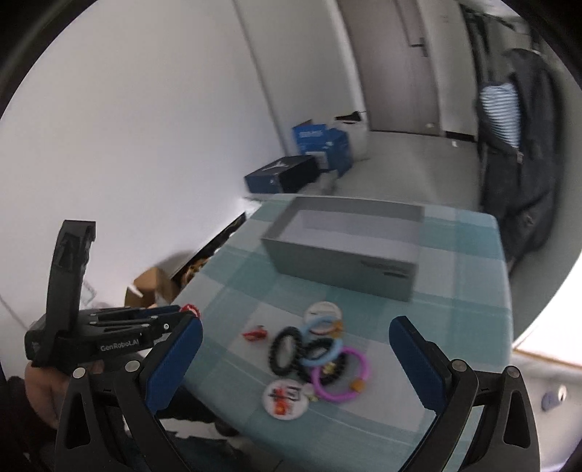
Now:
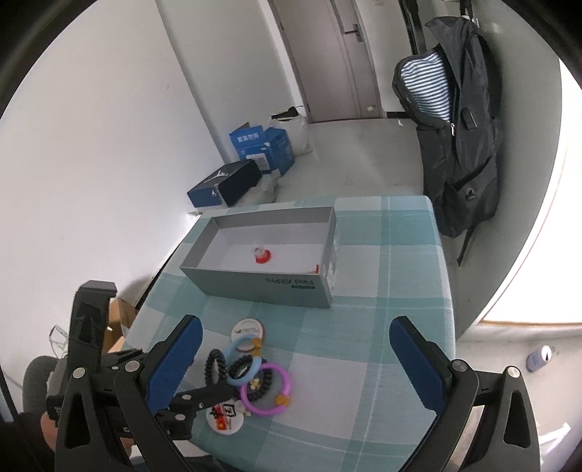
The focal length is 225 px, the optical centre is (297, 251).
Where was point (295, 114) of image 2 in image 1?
[358, 119]
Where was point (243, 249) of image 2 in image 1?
[321, 234]
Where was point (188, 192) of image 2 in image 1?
[245, 177]
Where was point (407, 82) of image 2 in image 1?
[486, 106]
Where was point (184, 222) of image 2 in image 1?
[236, 206]
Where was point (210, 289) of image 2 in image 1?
[285, 267]
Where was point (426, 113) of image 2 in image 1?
[499, 138]
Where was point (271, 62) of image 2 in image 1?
[337, 65]
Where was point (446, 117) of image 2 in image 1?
[515, 145]
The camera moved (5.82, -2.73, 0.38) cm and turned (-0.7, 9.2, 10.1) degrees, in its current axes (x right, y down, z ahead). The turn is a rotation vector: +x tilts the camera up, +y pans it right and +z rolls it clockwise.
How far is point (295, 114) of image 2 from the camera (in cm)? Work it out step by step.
Same point in image 1: (358, 119)
Lens distortion: too large to triangulate
Estimated depth ≈ 138.8 cm
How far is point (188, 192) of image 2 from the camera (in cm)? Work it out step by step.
Same point in image 1: (245, 177)
Lens distortion: too large to triangulate
Estimated depth ≈ 109.4 cm
